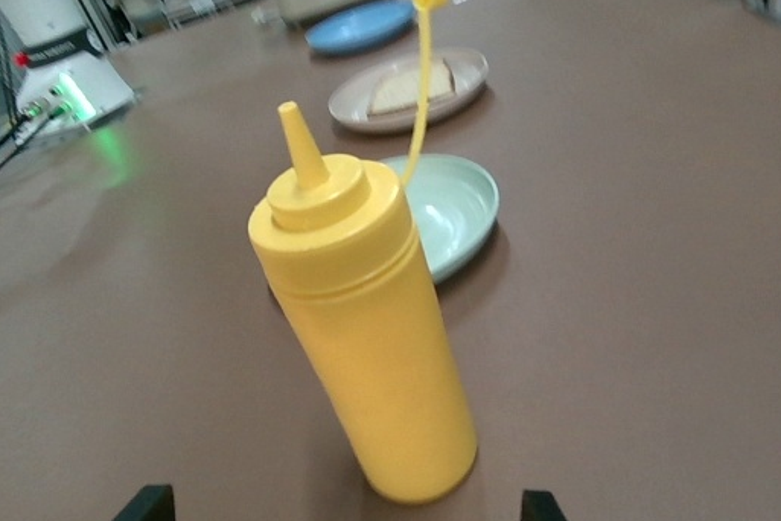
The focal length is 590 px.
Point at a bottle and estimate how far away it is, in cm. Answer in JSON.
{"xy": [360, 332], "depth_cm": 21.9}
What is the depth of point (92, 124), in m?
1.078
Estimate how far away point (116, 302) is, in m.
0.544
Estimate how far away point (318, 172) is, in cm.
20.5
